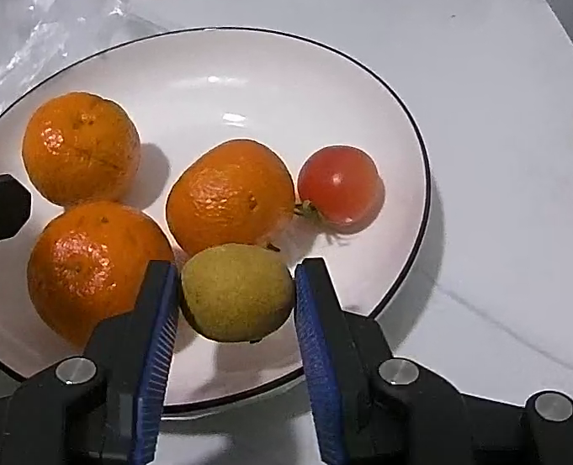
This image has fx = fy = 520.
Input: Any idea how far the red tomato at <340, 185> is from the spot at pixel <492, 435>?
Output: About 4.2in
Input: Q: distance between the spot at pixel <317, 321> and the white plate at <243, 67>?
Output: About 6.2in
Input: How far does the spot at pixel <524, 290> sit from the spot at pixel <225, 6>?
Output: About 9.7in
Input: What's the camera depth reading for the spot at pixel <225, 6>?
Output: About 12.1in
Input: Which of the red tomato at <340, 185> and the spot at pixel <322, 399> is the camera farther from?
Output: The red tomato at <340, 185>
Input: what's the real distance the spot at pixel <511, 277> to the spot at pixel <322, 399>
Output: About 4.5in
